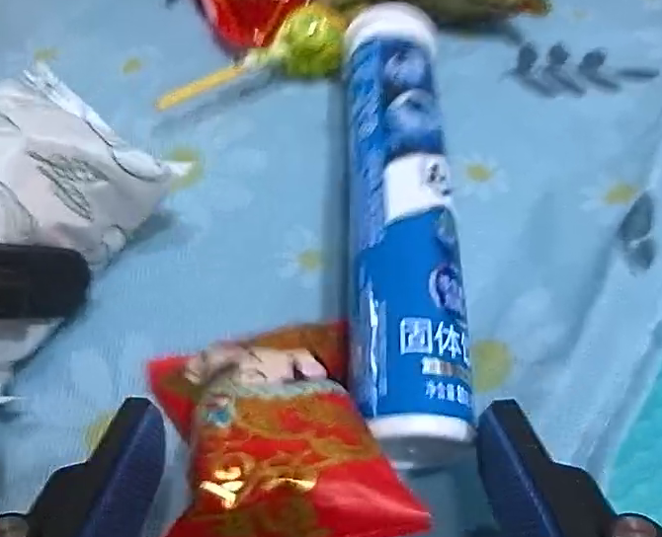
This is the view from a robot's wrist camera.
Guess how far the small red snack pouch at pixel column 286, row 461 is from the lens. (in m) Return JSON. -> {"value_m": 0.10}
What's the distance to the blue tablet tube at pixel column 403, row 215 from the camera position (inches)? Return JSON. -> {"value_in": 6}
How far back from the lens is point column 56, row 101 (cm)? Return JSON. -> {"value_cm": 15}
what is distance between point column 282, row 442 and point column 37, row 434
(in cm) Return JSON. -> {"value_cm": 8}
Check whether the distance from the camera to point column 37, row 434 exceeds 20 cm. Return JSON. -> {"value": false}
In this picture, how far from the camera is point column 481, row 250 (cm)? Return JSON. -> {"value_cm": 17}
